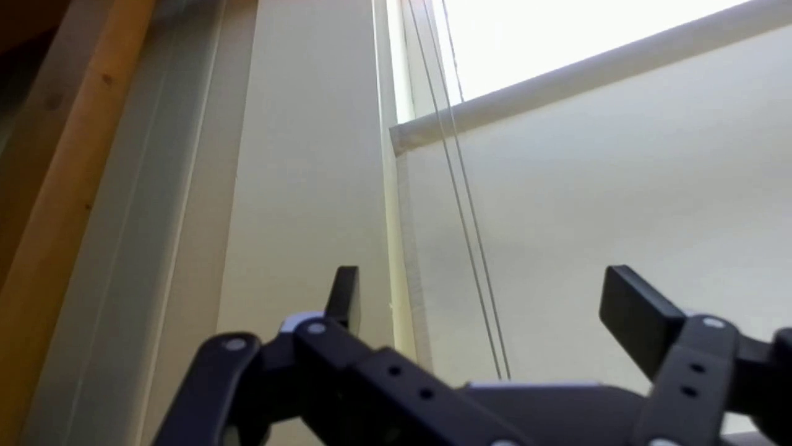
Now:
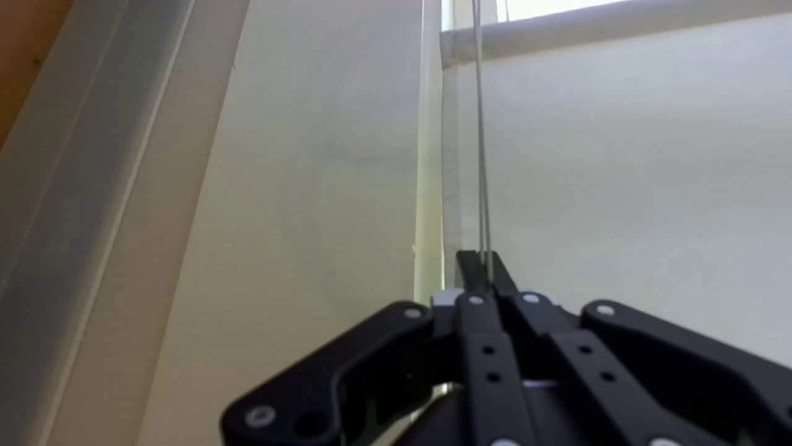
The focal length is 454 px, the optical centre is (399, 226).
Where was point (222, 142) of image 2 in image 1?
[234, 242]
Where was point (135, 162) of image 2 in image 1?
[170, 268]
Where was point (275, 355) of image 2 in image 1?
hidden
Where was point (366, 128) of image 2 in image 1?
[343, 214]
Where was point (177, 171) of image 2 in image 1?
[203, 271]
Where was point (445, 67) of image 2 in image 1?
[397, 154]
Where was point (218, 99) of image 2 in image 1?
[227, 206]
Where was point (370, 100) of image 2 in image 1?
[344, 190]
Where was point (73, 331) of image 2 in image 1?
[139, 416]
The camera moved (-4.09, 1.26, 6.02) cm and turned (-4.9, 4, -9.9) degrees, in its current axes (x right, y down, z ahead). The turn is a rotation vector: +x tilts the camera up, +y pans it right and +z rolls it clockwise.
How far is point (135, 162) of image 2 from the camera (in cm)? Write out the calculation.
Same point in image 1: (170, 268)
Lens distortion: small
Corrected for the turn = (170, 268) rotated by (4.9, -4, 9.9) degrees = (128, 186)
Shift in y = 186 - 162 = 24 px
Pixels from centre = 186 - 226 = -40 px
Depth = (focal length * move down - pixels from centre * move ahead) / shift = (454 * 1.26 - (-40) * 6.02) / 24 = (572.04 - (-240.8)) / 24 = 812.84 / 24 = 33.9 cm
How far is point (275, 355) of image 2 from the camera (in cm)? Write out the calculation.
Same point in image 1: hidden, so can't triangulate
Depth ≈ 22.5 cm
